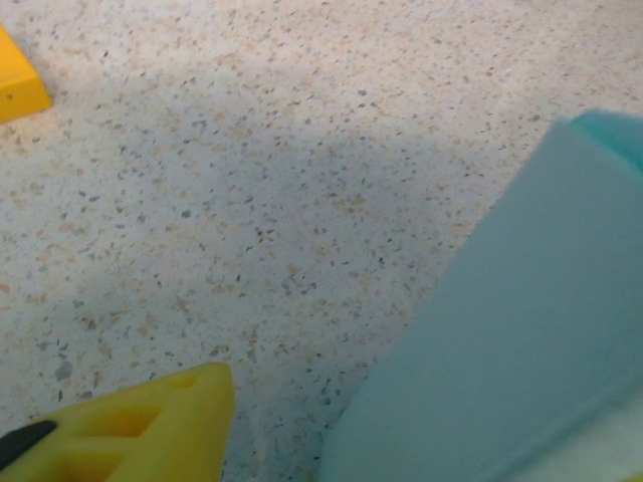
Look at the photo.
the small yellow block at column 23, row 94 left or right of hand: left
the small yellow block at column 23, row 94 ahead of fingertips along the approach axis: 7.8cm
the small yellow block at column 23, row 94 vertical alignment error from the gripper's centerline, hand camera: up: 5.6cm
